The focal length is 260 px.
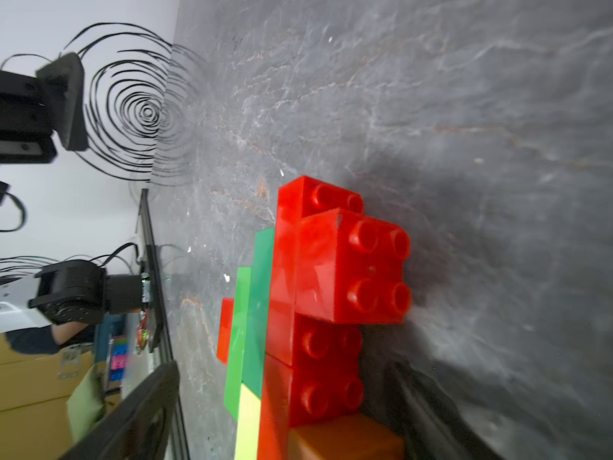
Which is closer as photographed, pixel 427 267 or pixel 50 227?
pixel 427 267

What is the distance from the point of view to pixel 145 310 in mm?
429

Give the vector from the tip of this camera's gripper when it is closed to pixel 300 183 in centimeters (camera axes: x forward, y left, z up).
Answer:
(0.1, -0.6, 6.7)

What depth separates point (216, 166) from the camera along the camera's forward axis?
0.25 meters

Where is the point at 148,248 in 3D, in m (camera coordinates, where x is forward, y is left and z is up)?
(0.499, 0.324, -0.035)

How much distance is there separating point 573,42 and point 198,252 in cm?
28.7

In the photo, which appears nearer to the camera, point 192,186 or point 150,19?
point 192,186

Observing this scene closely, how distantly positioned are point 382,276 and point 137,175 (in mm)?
735

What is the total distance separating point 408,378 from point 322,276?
0.146 feet

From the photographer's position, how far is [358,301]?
0.07m

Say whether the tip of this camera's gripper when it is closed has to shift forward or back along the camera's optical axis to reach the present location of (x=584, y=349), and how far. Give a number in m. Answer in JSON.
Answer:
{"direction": "back", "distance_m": 0.028}

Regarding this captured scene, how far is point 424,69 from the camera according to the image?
0.10 metres

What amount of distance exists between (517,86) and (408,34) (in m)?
0.05

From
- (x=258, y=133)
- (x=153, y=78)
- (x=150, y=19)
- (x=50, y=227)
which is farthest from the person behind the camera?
(x=50, y=227)

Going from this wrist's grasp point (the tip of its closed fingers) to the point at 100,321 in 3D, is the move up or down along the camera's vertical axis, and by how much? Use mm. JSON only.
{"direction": "down", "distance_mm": 87}

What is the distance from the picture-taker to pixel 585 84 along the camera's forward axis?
0.228 feet

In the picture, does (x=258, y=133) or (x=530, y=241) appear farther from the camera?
(x=258, y=133)

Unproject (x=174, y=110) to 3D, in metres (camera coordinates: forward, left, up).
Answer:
(0.420, 0.226, 0.189)

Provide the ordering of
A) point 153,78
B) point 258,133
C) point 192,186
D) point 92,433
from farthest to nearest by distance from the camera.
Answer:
1. point 153,78
2. point 192,186
3. point 258,133
4. point 92,433

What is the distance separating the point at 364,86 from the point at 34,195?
80.4cm

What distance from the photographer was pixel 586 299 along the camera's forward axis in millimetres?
67

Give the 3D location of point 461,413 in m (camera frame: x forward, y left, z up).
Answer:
(0.084, -0.047, -0.052)

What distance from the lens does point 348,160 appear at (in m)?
0.12

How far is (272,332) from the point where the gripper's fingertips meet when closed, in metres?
0.01

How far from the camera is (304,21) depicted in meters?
0.16

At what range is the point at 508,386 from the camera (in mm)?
76
